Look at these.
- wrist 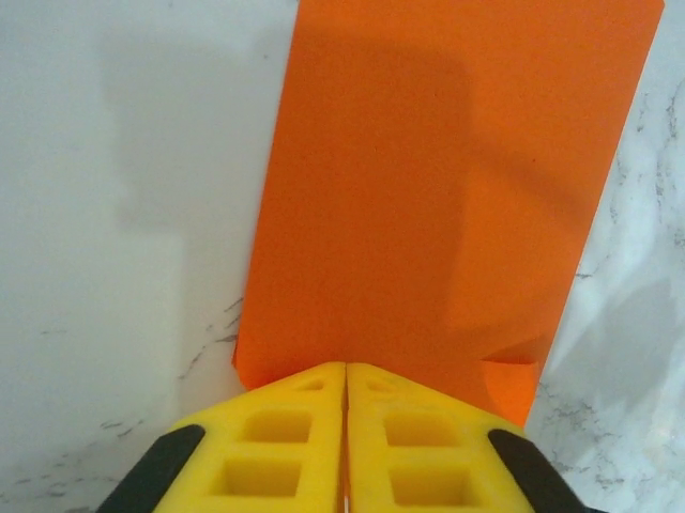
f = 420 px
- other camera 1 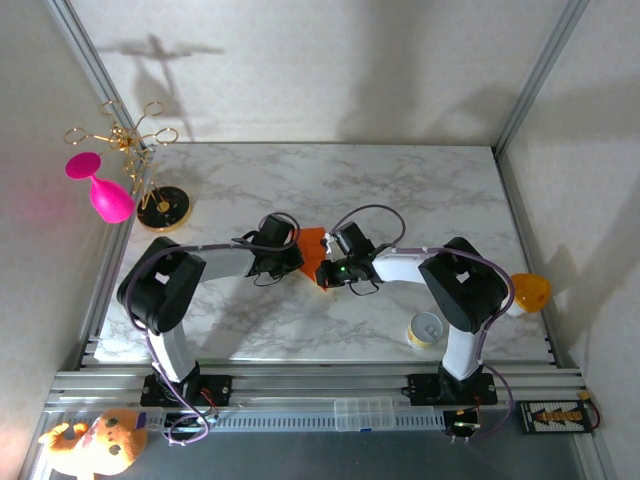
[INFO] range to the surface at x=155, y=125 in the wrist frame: 0.06m
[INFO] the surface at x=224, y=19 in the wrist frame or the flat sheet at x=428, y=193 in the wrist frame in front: the surface at x=224, y=19 in the wrist frame
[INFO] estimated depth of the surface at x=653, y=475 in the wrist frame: 0.21m
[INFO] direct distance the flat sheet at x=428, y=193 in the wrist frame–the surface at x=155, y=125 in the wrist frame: 0.06m
